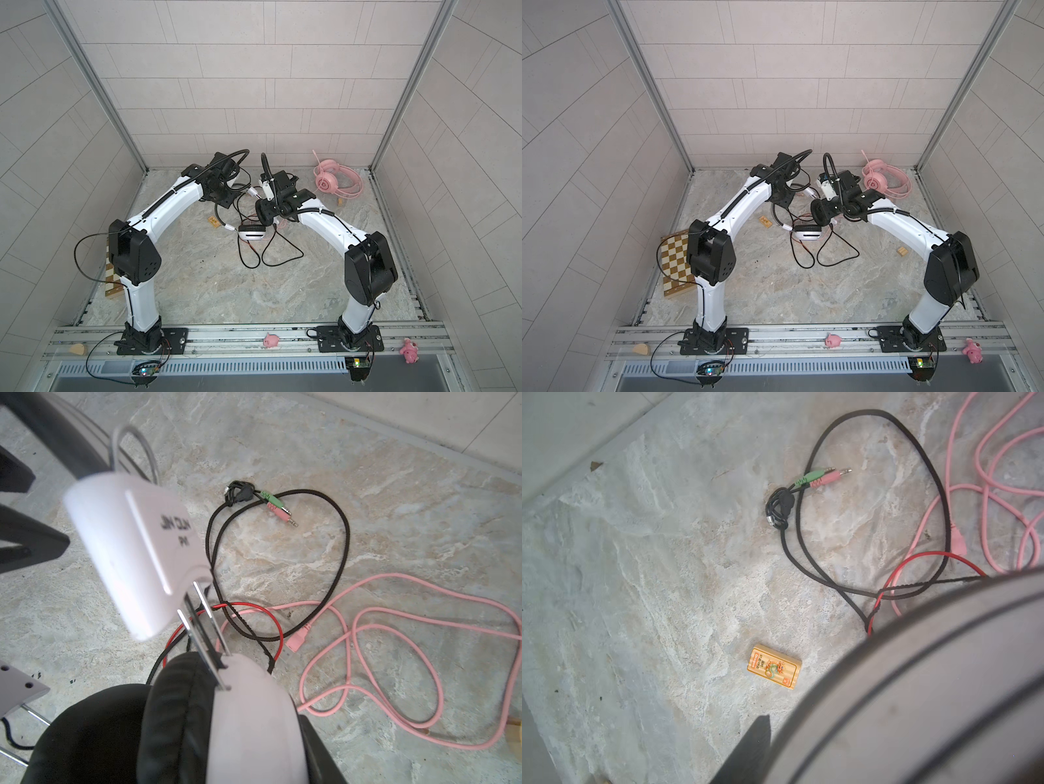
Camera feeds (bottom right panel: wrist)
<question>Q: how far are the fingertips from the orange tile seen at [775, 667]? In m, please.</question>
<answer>0.167 metres, roughly.</answer>
